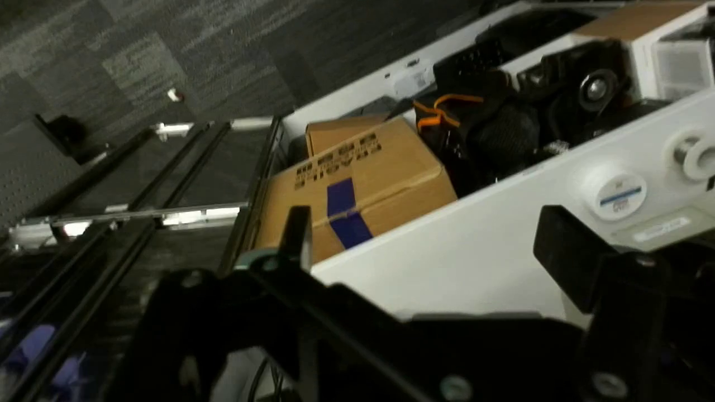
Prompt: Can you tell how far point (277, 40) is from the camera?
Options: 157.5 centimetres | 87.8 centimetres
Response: 157.5 centimetres

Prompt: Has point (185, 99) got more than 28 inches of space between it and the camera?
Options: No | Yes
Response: Yes

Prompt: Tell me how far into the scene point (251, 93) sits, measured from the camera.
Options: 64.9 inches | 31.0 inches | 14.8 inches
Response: 64.9 inches

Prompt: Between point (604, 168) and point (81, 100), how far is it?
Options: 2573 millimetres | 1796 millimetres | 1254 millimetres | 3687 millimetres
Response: 1796 millimetres

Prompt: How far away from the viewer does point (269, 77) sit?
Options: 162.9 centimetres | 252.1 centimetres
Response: 162.9 centimetres

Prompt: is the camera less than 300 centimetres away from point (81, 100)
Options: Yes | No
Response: Yes

